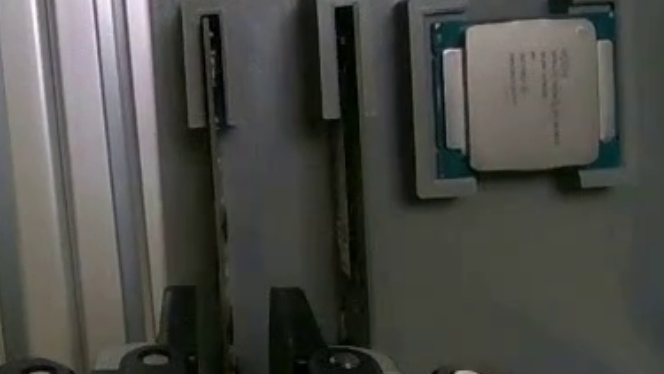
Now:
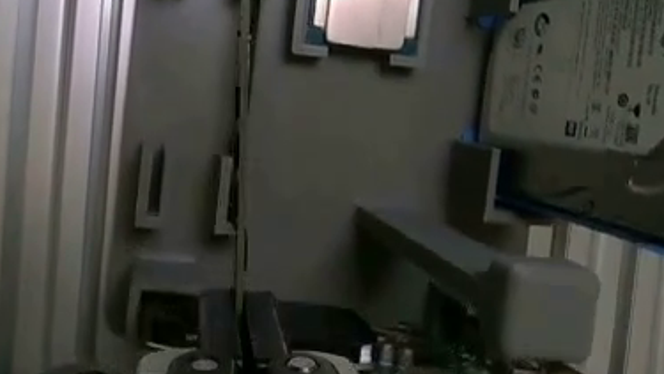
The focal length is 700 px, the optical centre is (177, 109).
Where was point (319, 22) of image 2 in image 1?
[455, 142]
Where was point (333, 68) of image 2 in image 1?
[485, 199]
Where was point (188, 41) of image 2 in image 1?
[249, 198]
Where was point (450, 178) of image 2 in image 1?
out of view
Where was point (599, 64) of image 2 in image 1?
out of view
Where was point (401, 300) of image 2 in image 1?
out of view
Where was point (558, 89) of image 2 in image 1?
out of view
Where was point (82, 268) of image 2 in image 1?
out of view
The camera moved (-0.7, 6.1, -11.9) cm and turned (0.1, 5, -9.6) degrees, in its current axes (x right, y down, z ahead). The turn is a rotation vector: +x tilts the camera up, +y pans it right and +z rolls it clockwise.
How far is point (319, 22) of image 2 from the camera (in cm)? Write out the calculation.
Same point in image 1: (455, 142)
Lens distortion: small
Corrected for the turn = (455, 142) rotated by (-0.1, -5, 9.6) degrees = (378, 182)
Disparity in y = 182 - 22 = 160 px
Pixels from centre = 182 - 109 = 73 px
Depth = (focal length × move down - pixels from centre × move ahead) / disparity = (700 × 6.1 - 73 × (-11.9)) / 160 = (4270 - (-868.7)) / 160 = 5138.7 / 160 = 32.1 cm
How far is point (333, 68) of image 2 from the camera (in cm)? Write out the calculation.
Same point in image 1: (485, 199)
Lens distortion: small
Corrected for the turn = (485, 199) rotated by (-0.1, -5, 9.6) degrees = (396, 241)
Disparity in y = 241 - 68 = 173 px
Pixels from centre = 241 - 109 = 132 px
Depth = (focal length × move down - pixels from centre × move ahead) / disparity = (700 × 6.1 - 132 × (-11.9)) / 173 = (4270 - (-1570.8)) / 173 = 5840.8 / 173 = 33.8 cm
